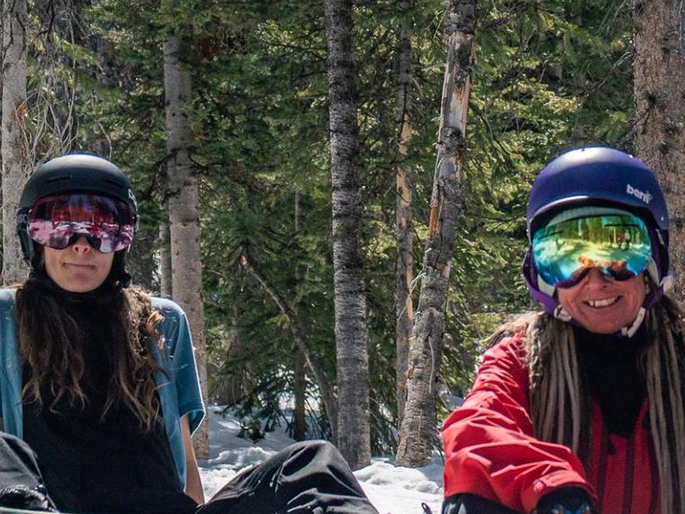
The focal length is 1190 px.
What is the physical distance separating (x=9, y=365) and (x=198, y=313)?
902cm

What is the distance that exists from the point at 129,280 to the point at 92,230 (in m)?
0.33

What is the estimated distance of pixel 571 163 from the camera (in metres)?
3.41

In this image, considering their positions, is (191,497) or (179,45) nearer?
(191,497)

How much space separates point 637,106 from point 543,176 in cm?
816

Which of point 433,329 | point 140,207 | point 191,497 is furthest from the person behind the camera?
point 140,207

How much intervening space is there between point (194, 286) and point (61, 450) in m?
9.08

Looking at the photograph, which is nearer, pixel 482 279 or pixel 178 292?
pixel 178 292

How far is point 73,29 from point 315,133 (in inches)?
122

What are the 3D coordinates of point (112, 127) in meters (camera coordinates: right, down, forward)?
(-2.80, -1.57, 15.00)

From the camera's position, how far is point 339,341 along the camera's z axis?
1366cm

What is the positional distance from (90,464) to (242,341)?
45.0 feet

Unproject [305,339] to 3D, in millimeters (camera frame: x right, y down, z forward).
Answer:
(-512, 1161, 16714)

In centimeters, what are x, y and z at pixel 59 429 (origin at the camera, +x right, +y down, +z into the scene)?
(-98, 61, 422)

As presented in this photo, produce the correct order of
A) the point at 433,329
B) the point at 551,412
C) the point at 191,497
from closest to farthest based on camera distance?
the point at 551,412 → the point at 191,497 → the point at 433,329

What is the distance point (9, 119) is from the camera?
1220 centimetres

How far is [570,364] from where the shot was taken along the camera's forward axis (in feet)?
10.7

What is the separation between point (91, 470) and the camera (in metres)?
4.21

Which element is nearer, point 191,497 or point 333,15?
point 191,497

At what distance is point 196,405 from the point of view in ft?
14.4

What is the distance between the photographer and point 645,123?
36.1 feet

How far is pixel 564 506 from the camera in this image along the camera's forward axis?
286cm

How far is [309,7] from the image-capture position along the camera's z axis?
568 inches
